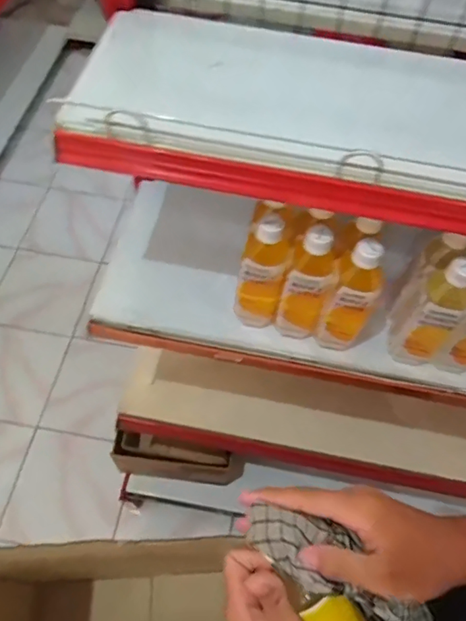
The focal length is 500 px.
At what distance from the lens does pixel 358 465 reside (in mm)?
1020

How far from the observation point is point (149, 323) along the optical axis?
2.934 feet

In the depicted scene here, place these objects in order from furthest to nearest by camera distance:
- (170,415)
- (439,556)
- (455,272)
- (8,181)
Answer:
1. (8,181)
2. (170,415)
3. (455,272)
4. (439,556)

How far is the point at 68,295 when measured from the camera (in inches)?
67.49

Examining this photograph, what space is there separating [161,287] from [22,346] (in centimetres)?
81.9

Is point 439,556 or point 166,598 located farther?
point 166,598

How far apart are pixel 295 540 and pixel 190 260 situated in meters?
0.526

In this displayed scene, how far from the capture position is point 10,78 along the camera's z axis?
6.687ft

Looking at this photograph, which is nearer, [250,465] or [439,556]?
[439,556]

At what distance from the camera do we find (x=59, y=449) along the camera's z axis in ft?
4.561

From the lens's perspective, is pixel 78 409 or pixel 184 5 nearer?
pixel 184 5

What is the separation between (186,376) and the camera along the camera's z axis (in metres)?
1.069

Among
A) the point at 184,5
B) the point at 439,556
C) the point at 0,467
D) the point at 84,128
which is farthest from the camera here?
the point at 0,467

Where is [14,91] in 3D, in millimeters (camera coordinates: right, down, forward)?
(-885, -884, 2022)

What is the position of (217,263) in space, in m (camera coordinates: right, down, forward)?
(-0.024, -0.076, 0.799)

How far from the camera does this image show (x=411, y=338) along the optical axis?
67.9 cm

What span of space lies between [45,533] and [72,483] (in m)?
0.141

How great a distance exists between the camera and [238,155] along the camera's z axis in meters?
0.518

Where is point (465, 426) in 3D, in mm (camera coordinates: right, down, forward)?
(483, 242, 1037)

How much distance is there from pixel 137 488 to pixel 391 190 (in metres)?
1.013

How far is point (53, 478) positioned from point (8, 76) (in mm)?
1612

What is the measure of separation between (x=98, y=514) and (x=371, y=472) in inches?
31.12

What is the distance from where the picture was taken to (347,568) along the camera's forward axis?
34.4 centimetres
